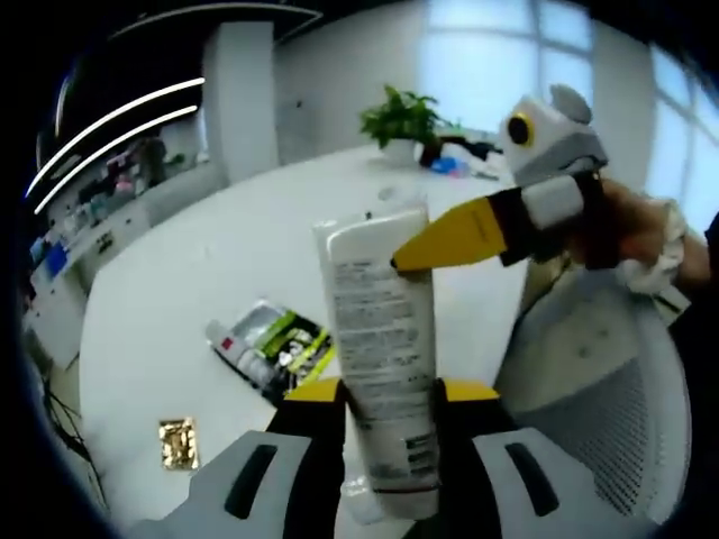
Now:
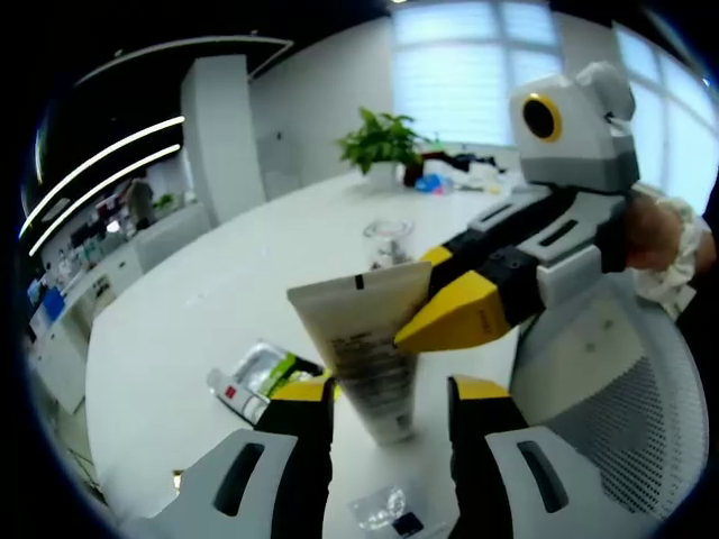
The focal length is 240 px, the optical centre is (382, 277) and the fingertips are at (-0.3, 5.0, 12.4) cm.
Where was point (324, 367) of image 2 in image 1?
[322, 327]
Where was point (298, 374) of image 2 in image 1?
[295, 332]
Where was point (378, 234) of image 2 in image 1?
[391, 198]
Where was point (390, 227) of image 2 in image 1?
[403, 196]
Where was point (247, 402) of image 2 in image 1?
[242, 354]
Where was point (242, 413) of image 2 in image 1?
[235, 365]
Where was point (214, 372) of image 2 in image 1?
[212, 324]
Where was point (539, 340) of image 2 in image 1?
[534, 329]
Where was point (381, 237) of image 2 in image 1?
[394, 201]
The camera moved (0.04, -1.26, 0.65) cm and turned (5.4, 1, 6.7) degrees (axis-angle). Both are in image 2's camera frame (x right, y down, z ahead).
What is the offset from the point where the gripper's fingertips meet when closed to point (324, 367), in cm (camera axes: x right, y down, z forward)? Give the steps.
Match in image 1: (322, 327)
Lens distortion: small
Corrected for the turn = (322, 327) rotated by (-5.4, -1, -6.7) degrees = (324, 359)
Disparity in y = 359 − 367 = -8 px, too small to triangulate
Estimated depth ≈ 27.2 cm
Right of the camera ≈ -7.1 cm
Down from the camera ≈ 11.1 cm
Offset = (right, down, depth) − fingertips = (-7.1, 11.1, 27.2) − (-0.3, 5.0, 12.4) = (-6.8, 6.1, 14.8) cm
Would the fingertips close on that exact spot? no
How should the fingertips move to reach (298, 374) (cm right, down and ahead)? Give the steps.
Match in image 1: (295, 332)
Lens distortion: small
Corrected for the turn = (295, 332) rotated by (-5.4, -1, -6.7) degrees = (296, 367)
Disparity in y = 367 − 374 = -7 px, too small to triangulate
Estimated depth ≈ 26.1 cm
Right of the camera ≈ -10.2 cm
Down from the camera ≈ 11.8 cm
Offset = (right, down, depth) − fingertips = (-10.2, 11.8, 26.1) − (-0.3, 5.0, 12.4) = (-9.9, 6.8, 13.7) cm
Would the fingertips close on that exact spot? no
